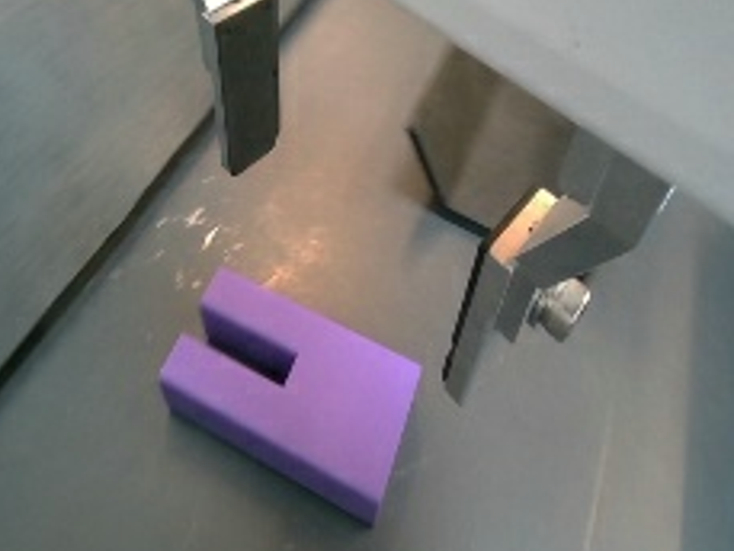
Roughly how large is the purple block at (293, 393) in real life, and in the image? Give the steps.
Physical span ≈ 9.8 cm
Edges: (181, 338), (396, 445)
Span in the image = √((396 - 181)² + (445 - 338)²) = 240 px
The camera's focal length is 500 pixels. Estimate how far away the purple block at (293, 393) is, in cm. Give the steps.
Distance from the camera = focal length × physical span / span in the image = 500 × 9.8 / 240 = 20.4 cm
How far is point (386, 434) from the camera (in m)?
0.201
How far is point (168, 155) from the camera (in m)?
0.285
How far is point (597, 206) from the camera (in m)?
0.087
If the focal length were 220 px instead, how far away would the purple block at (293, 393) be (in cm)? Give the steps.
Distance from the camera = focal length × physical span / span in the image = 220 × 9.8 / 240 = 9.0 cm
